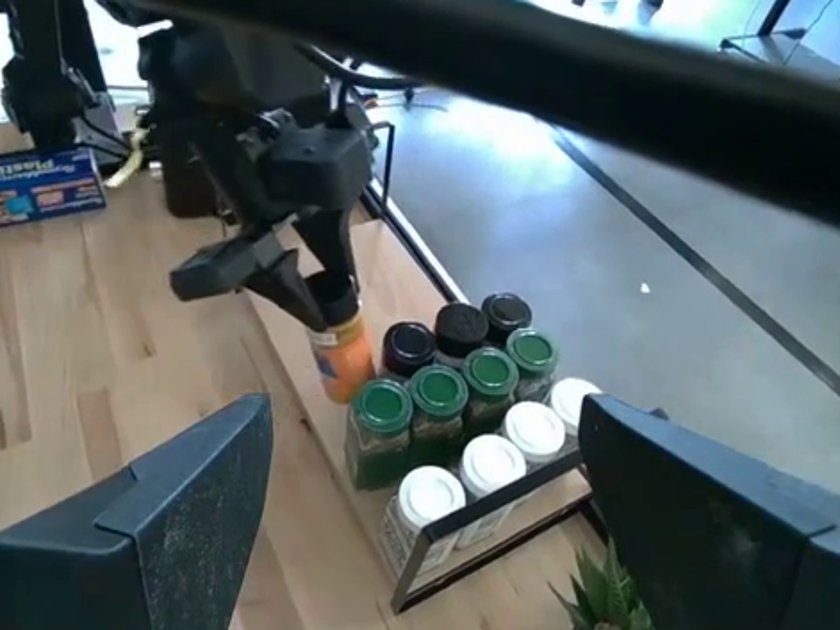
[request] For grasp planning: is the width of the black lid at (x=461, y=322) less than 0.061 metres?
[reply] yes
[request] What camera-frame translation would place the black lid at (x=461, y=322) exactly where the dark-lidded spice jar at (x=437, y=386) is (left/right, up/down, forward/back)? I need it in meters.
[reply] 0.023 metres left; 0.048 metres down; 0.040 metres back
